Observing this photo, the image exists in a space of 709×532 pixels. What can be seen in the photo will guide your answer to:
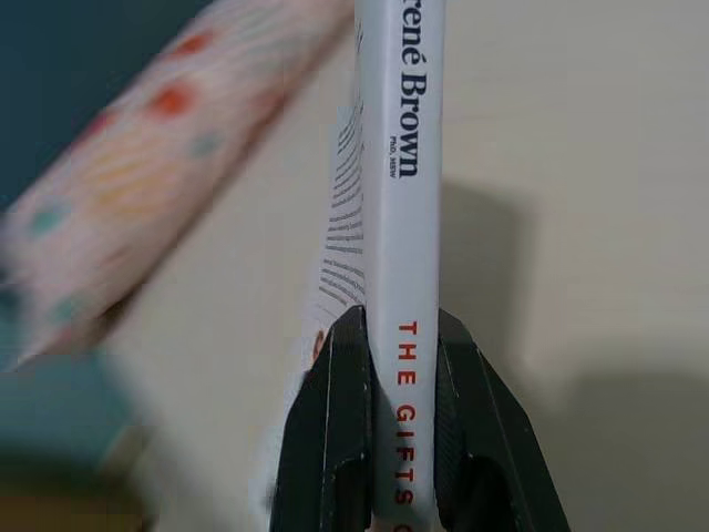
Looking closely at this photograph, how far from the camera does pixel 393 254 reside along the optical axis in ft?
0.248

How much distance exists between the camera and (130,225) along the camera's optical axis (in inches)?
19.35

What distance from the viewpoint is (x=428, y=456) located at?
0.249ft

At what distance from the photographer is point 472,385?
0.074 metres

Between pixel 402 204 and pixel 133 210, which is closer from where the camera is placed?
pixel 402 204

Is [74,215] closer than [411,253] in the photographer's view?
No

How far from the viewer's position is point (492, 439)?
0.066m

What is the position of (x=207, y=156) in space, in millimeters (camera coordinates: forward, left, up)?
(527, 174, 121)

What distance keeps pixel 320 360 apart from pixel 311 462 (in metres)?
0.021

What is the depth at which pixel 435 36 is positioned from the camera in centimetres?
7.6

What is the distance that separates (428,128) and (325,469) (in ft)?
0.182

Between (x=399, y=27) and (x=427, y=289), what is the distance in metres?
0.044

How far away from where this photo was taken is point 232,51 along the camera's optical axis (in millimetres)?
562

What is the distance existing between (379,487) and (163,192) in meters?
0.497

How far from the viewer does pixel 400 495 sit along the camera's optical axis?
0.076m

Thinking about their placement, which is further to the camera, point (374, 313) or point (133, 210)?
point (133, 210)

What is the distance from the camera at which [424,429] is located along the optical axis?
7.6 centimetres

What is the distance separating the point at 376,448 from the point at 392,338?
19 mm

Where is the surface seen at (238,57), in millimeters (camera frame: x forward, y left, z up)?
(557, 145, 252)

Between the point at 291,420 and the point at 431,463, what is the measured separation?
0.085 feet

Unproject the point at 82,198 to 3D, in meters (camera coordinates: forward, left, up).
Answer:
(0.482, 0.294, 0.066)
